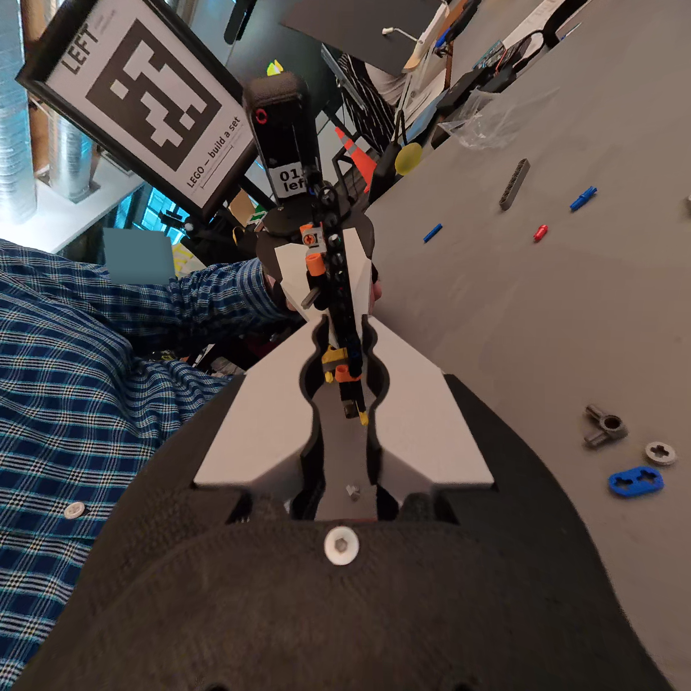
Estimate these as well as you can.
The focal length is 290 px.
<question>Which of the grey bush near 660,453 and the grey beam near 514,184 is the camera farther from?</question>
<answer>grey beam</answer>
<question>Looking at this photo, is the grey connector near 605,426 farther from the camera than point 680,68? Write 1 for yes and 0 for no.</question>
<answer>0</answer>
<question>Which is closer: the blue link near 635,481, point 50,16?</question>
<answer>blue link near 635,481</answer>
